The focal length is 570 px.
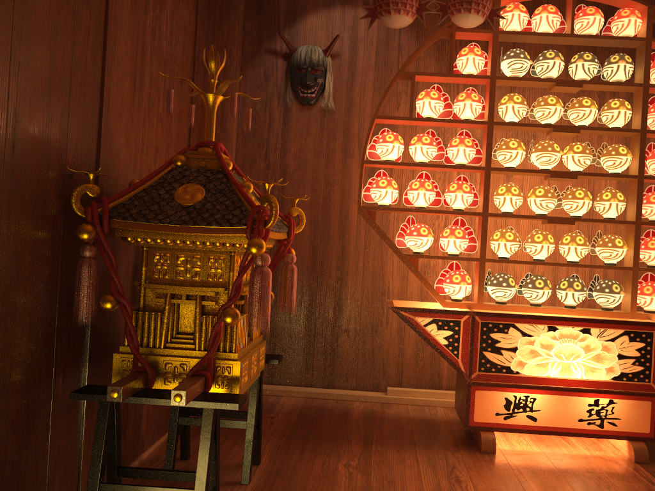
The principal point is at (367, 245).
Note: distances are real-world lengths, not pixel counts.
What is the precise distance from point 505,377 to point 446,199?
88 centimetres

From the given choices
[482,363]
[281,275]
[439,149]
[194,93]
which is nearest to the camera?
[194,93]

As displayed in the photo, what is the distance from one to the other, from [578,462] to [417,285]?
1.29m

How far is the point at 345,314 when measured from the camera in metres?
3.36

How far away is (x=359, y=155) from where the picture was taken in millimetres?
3361

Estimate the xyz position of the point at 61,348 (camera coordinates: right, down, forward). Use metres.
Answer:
(-0.87, 0.29, 1.61)

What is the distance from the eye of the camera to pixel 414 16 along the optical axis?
2517 millimetres

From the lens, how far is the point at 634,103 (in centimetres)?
278

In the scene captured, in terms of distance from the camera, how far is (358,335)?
3.36 m

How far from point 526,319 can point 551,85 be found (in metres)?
1.15

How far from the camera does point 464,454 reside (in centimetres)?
249

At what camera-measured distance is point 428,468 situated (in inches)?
90.6

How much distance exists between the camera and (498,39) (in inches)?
107

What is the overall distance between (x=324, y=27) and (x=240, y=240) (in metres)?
2.14

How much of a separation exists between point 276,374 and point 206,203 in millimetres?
1909

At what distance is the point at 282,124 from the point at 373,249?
92 cm

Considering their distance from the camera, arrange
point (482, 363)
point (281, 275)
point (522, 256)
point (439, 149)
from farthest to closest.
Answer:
point (522, 256)
point (439, 149)
point (482, 363)
point (281, 275)

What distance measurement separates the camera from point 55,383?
62.7 inches

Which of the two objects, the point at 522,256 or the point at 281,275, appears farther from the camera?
the point at 522,256

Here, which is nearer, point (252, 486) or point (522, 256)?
point (252, 486)

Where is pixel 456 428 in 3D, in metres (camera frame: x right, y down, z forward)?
(0.45, 0.92, 2.85)

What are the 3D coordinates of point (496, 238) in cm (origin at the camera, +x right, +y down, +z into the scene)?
(62, -3, 273)
